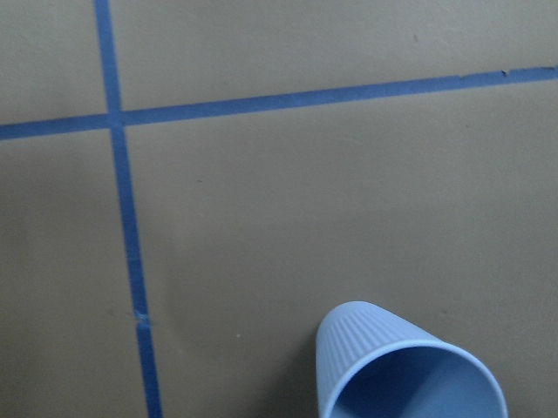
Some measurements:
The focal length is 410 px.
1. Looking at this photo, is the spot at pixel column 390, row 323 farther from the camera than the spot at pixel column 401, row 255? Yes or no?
No.
